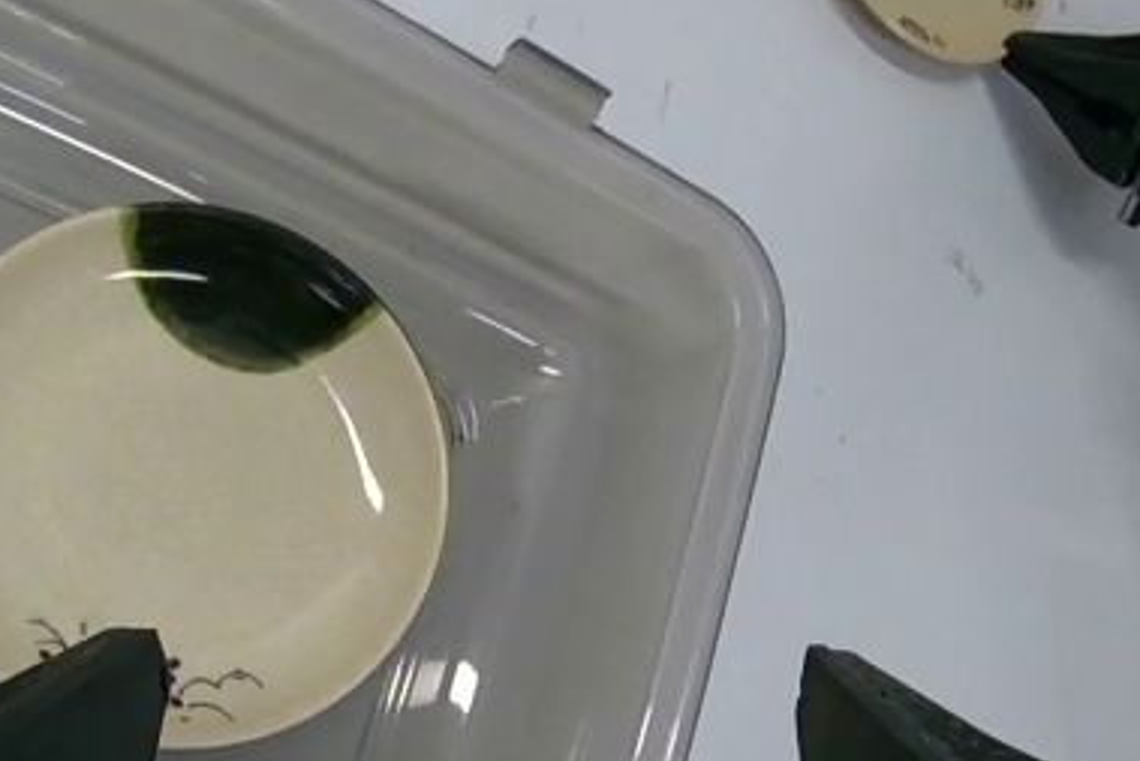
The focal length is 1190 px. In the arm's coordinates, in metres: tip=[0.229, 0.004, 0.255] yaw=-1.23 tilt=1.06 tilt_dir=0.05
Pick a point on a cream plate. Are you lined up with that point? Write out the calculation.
Cream plate: pixel (169, 428)
Going straight down, the gripper lands at: (135, 655)
Offset right in the picture: about -0.003 m
Offset up in the picture: about 0.063 m
Picture right, in the arm's axes = (cos(yaw), sin(yaw)) = (cos(-1.23), sin(-1.23)) = (0.334, -0.942)
Picture up, in the arm's axes = (-sin(yaw), cos(yaw)) = (0.942, 0.334)
Move = offset right * picture right + offset up * picture up = -0.003 * (0.334, -0.942) + 0.063 * (0.942, 0.334) = (0.058, 0.024) m
Target = tip + move = (0.229, 0.004) + (0.058, 0.024) = (0.287, 0.028) m
Distance to move = sqrt(0.058^2 + 0.024^2) = 0.063 m
Lined up (within 0.02 m)? 0.063 >= 0.02, so no
